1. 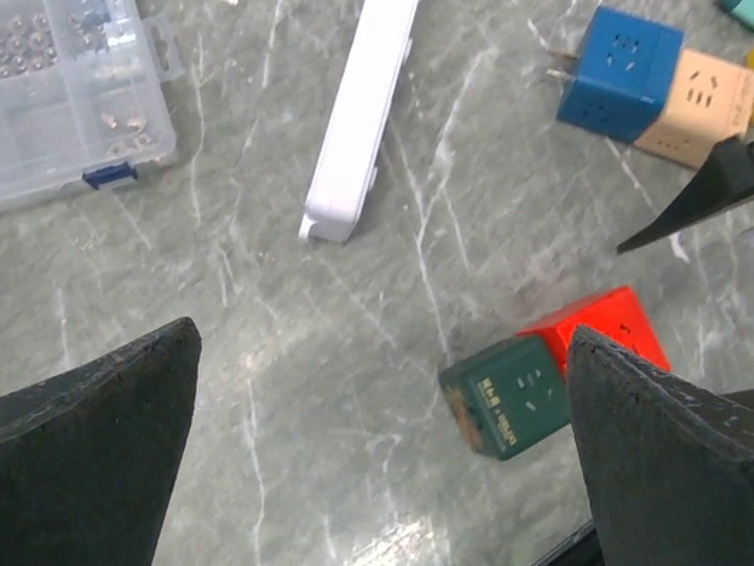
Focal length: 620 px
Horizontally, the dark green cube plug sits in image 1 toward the right.
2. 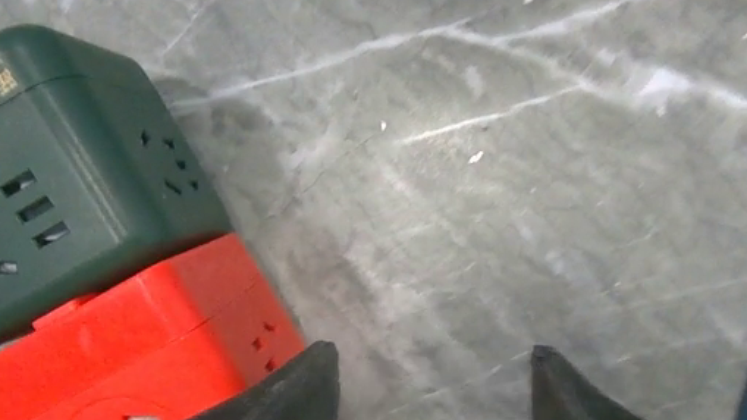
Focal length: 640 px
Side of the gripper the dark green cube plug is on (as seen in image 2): left
